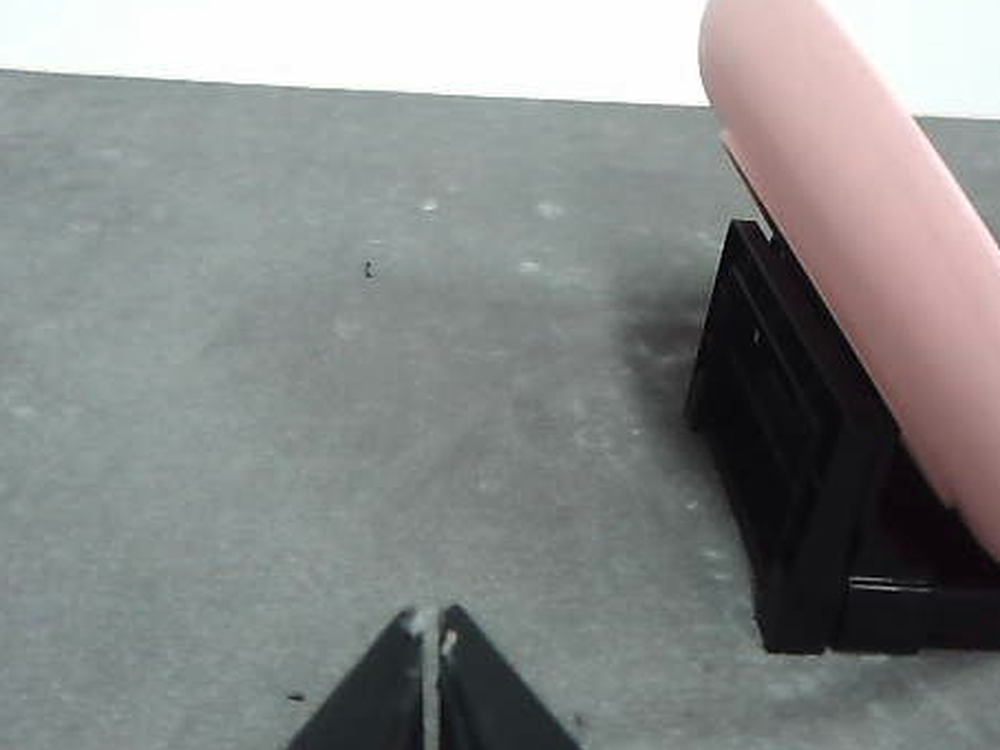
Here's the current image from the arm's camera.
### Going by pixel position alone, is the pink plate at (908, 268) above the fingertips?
yes

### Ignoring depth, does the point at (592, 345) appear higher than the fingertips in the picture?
yes

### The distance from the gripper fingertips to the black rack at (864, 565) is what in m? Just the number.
0.191

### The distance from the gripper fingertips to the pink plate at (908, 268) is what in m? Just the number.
0.127

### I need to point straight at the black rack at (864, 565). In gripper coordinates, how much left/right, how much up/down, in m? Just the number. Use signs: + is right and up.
[0.116, -0.067]

